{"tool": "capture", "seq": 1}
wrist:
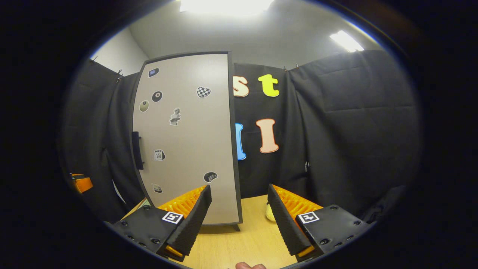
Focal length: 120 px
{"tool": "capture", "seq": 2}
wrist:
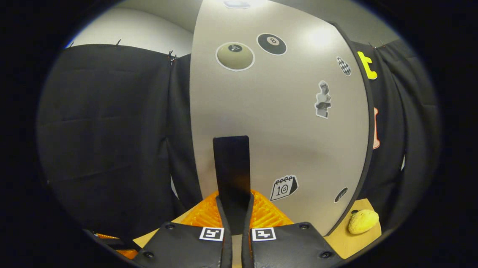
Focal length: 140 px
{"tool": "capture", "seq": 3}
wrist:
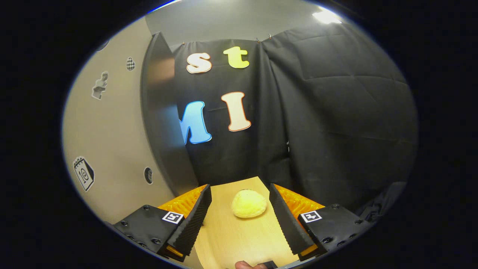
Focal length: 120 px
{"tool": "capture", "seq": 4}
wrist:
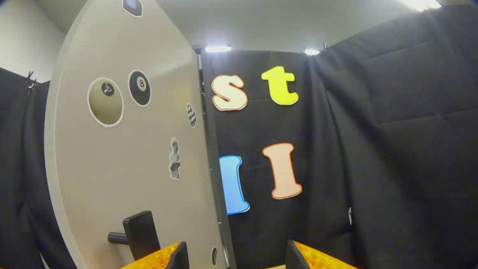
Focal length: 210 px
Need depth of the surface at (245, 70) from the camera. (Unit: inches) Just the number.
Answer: 43.7
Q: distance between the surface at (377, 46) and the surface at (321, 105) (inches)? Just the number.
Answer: 20.7
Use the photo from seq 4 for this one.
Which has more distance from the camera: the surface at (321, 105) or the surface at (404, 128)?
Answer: surface at (321, 105)
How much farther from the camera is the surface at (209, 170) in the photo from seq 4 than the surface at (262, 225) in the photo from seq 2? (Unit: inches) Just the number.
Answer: 14.1
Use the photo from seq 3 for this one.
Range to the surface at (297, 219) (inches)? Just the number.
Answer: 2.5
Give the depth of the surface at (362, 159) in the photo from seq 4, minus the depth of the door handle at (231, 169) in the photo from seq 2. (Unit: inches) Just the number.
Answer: 30.6
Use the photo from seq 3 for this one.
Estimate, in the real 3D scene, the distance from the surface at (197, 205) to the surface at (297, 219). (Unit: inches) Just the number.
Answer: 3.6
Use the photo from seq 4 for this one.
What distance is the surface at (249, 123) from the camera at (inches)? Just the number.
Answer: 40.4
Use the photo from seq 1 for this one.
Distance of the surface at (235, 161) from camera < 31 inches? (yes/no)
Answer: yes
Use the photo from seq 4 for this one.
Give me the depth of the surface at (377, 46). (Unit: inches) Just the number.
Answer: 31.0
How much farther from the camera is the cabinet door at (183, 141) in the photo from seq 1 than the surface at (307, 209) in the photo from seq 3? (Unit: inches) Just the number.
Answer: 10.9
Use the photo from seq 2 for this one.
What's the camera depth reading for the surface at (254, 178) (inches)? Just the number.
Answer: 5.4
